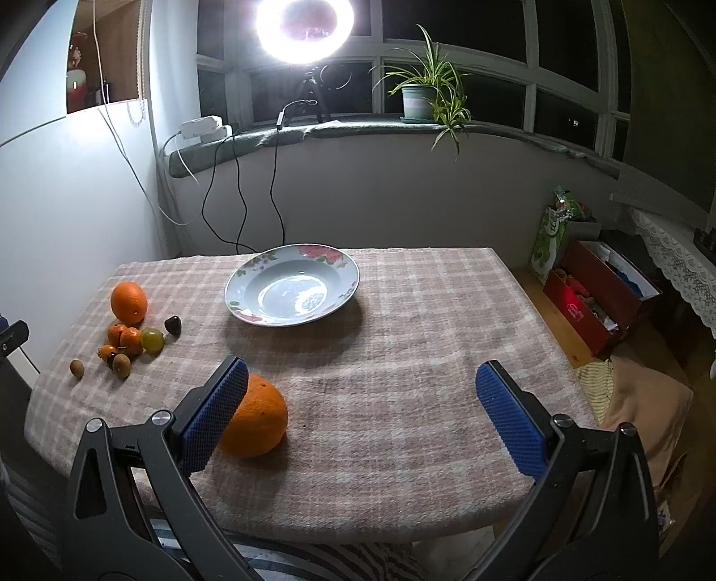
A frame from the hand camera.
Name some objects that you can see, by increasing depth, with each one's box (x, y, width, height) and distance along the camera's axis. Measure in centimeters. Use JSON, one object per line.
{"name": "orange fruit", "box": [218, 375, 70, 83], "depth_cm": 17.5}
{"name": "brown cloth", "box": [25, 248, 571, 295], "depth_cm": 20.9}
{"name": "orange fruit", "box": [119, 327, 24, 29], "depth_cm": 26.3}
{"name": "green grape", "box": [141, 328, 24, 27], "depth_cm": 27.4}
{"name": "orange fruit", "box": [111, 281, 37, 45], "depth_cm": 30.2}
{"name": "dark purple grape", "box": [164, 316, 18, 21], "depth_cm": 30.4}
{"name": "white floral plate", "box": [225, 244, 134, 83], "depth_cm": 38.3}
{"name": "potted spider plant", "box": [376, 24, 96, 130], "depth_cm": 56.9}
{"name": "white power adapter", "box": [180, 115, 42, 25], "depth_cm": 57.9}
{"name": "white power adapter", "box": [201, 125, 31, 18], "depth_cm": 61.6}

